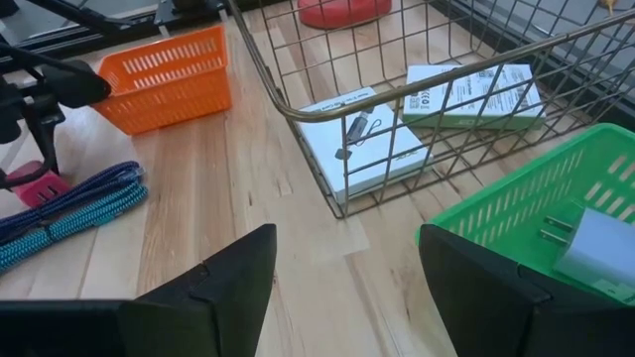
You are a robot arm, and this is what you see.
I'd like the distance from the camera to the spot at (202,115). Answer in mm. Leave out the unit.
378
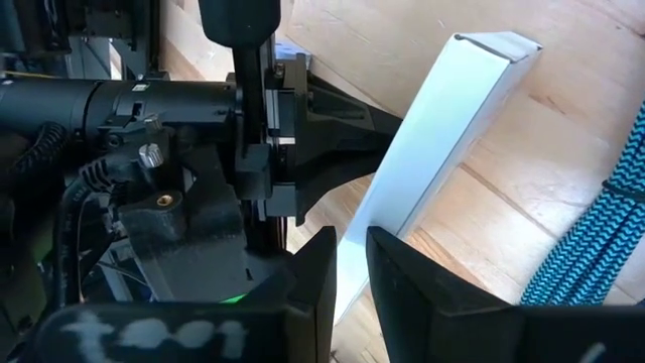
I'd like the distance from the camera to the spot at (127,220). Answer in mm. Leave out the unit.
84
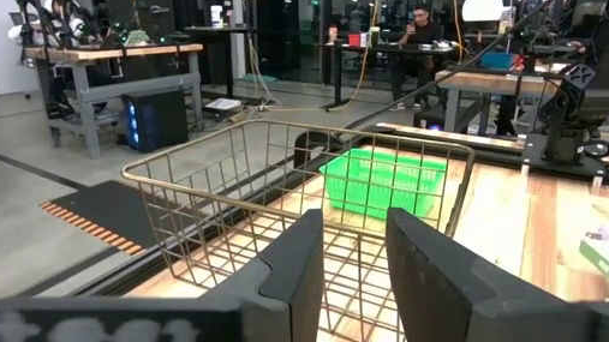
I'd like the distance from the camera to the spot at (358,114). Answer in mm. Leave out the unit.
4054
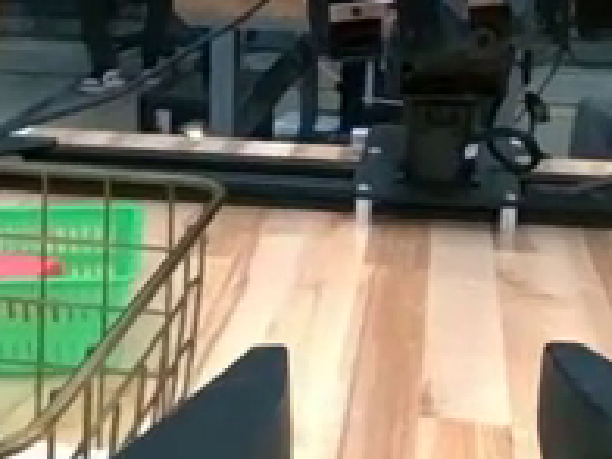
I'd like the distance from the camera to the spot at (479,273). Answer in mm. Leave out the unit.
663
